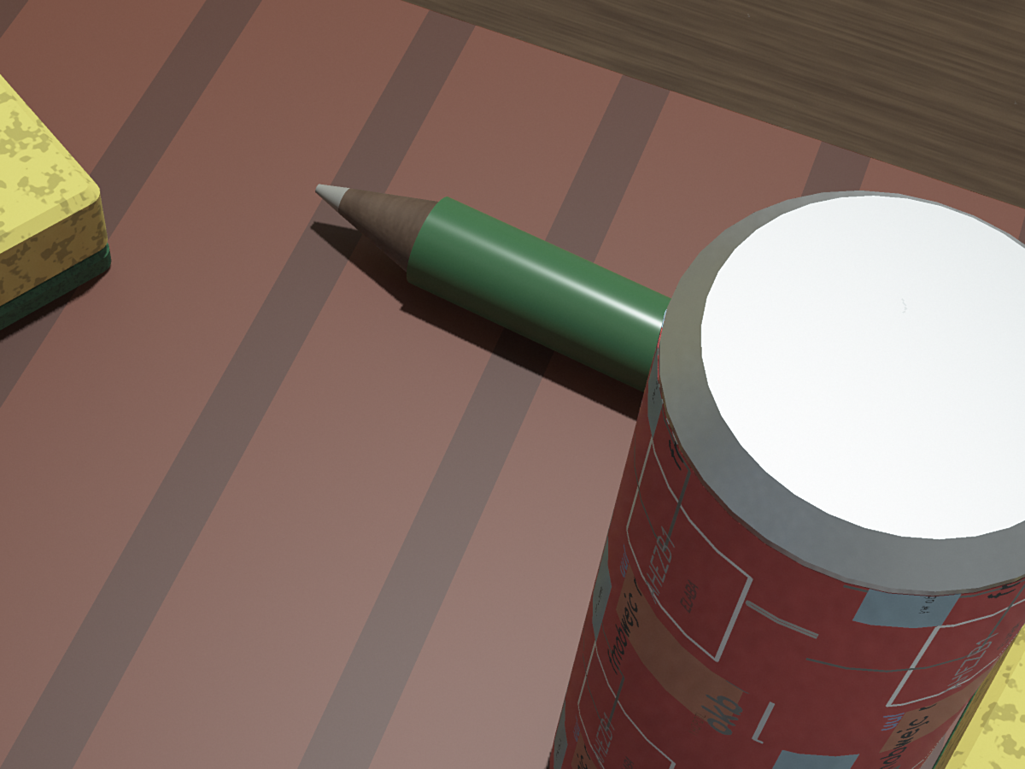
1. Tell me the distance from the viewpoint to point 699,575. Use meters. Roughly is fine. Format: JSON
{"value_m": 0.21}
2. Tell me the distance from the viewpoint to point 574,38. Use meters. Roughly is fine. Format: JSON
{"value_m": 1.26}
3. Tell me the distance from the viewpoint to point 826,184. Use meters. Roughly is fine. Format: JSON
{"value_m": 0.39}
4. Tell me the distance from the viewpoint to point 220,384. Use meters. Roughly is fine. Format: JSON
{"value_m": 0.35}
